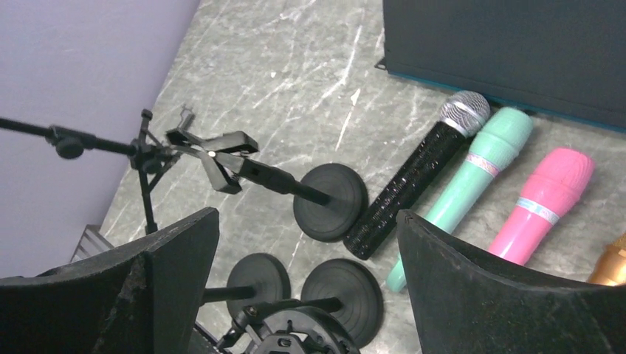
Which way across the photo must the black microphone at pixel (x=463, y=112) be dragged so that it reaches the pink microphone at pixel (x=557, y=181)? Pick right or left.
1: left
2: right
Answer:
2: right
How should the gripper move sideways to get away from the mint microphone at pixel (x=500, y=139): to the left or to the right?
1: left
2: right
Answer:
1: left
in the picture, is the pink microphone at pixel (x=557, y=181) down or up relative to the black microphone at pixel (x=463, y=112)?
1: down
2: up
Answer:
1: down
Will moving the gripper forward by 2 inches undershoot the pink microphone at pixel (x=557, y=181) at the fingertips?
1: Yes
2: No
Answer:
1: Yes
